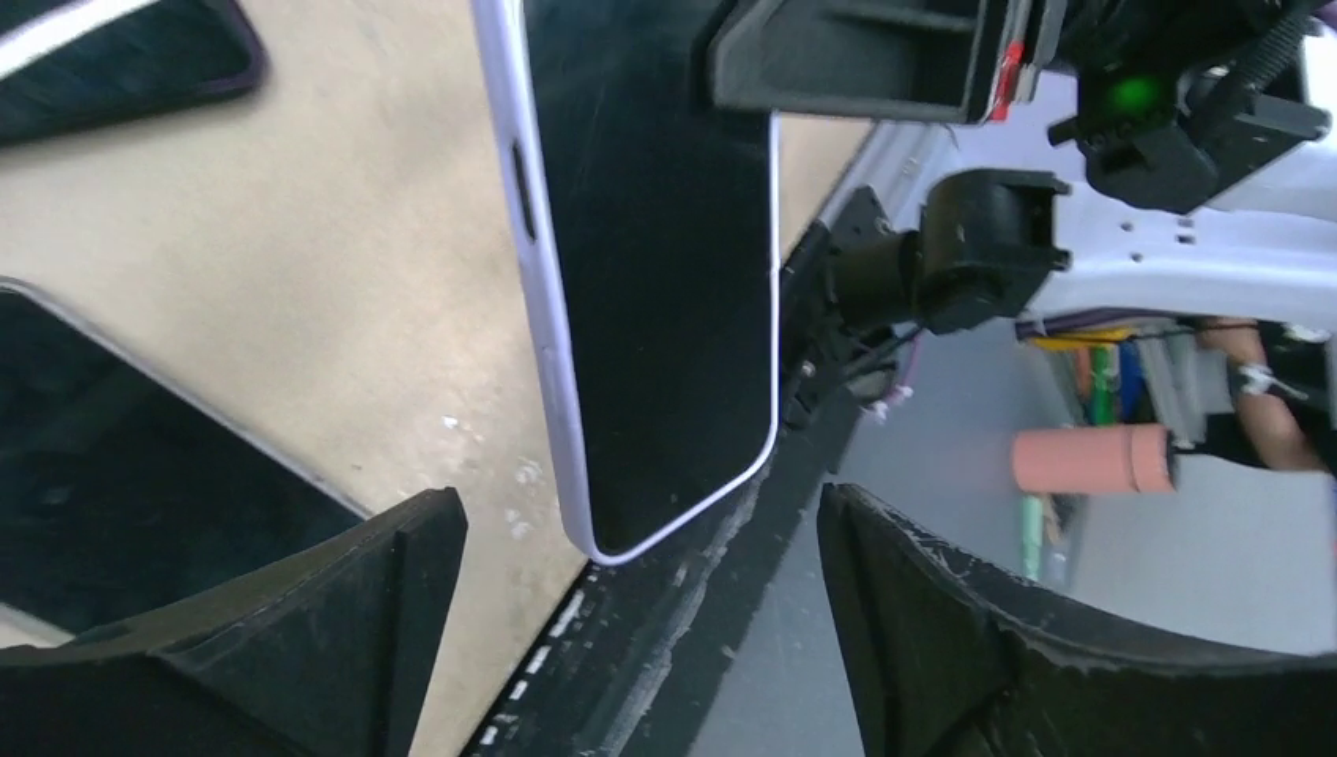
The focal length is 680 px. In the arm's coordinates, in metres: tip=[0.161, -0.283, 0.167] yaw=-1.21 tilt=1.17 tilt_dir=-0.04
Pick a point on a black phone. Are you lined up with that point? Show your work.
Black phone: pixel (109, 62)
Where the gripper would land, going straight down: (600, 500)
Error right in the picture ≈ -0.100 m
Error up in the picture ≈ 0.133 m
Picture right, in the arm's axes = (cos(yaw), sin(yaw)) = (cos(-1.21), sin(-1.21)) = (0.353, -0.936)
Picture up, in the arm's axes = (-sin(yaw), cos(yaw)) = (0.936, 0.353)
Move = error right · picture right + error up · picture up = -0.100 · (0.353, -0.936) + 0.133 · (0.936, 0.353) = (0.089, 0.141) m
Goal = tip + move = (0.161, -0.283) + (0.089, 0.141) = (0.250, -0.142) m
Length of the move = √(0.089² + 0.141²) = 0.167 m
Lined up (within 0.02 m)? 0.167 ≥ 0.02, so no
